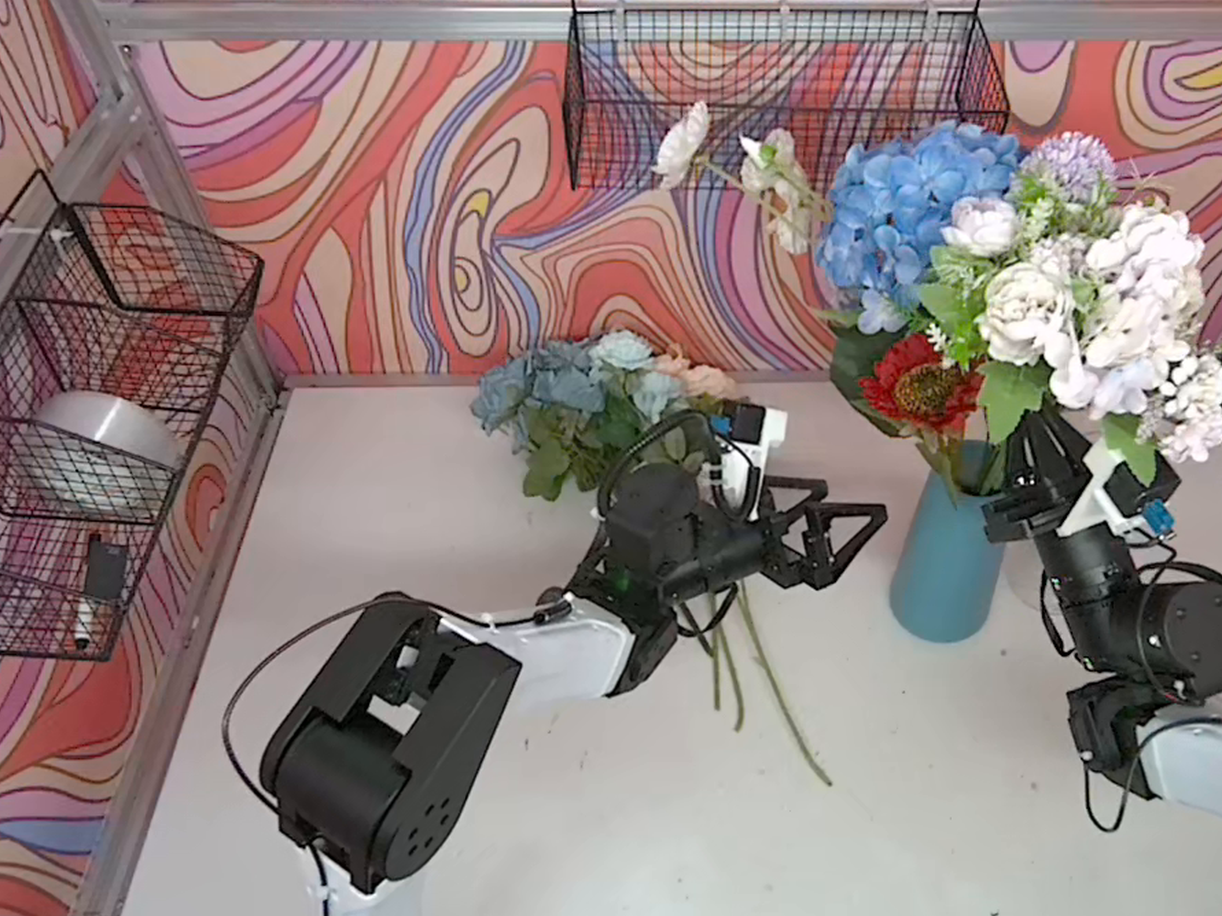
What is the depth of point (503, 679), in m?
0.530
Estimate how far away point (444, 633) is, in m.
0.564
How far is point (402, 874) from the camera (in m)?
0.519
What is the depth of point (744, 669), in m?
0.982
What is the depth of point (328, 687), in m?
0.534
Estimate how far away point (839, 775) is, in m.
0.913
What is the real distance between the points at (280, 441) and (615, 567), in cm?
60.9
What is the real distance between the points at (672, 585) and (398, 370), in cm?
64.0
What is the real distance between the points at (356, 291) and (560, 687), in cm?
71.1
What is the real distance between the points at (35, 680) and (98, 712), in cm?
5.6
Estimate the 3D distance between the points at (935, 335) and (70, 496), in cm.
64.0
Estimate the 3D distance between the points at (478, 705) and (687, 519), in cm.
25.4
